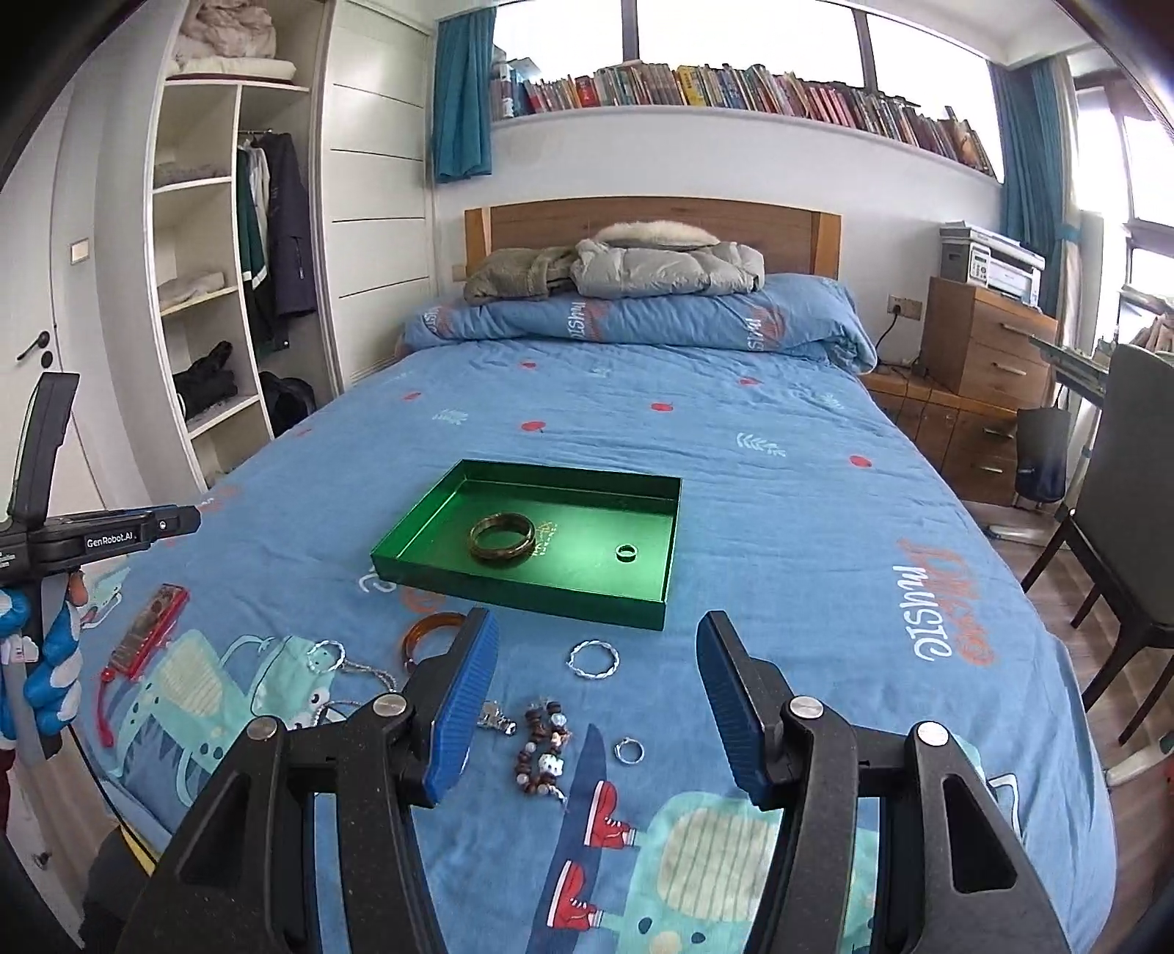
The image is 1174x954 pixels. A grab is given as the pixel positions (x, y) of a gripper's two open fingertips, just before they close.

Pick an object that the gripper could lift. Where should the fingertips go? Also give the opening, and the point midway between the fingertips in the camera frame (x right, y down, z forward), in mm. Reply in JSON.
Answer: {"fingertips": [[462, 547], [541, 532]], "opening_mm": 90, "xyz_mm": [-106, 44, 489]}

